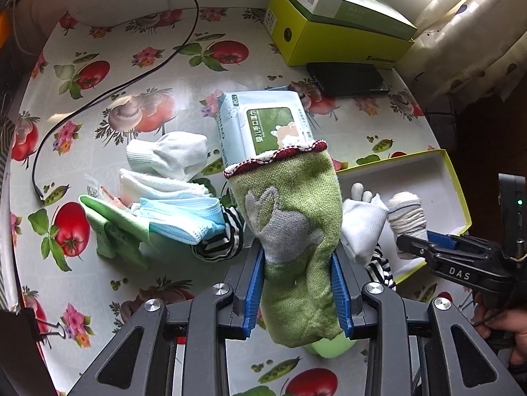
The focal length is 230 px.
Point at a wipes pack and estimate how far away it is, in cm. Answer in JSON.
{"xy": [255, 122], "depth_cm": 21.9}
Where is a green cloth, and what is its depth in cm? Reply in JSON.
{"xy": [286, 193], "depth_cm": 10.2}
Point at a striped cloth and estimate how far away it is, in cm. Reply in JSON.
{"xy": [226, 245], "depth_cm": 20.3}
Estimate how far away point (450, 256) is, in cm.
16.9
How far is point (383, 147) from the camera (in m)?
0.35
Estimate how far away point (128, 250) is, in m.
0.18
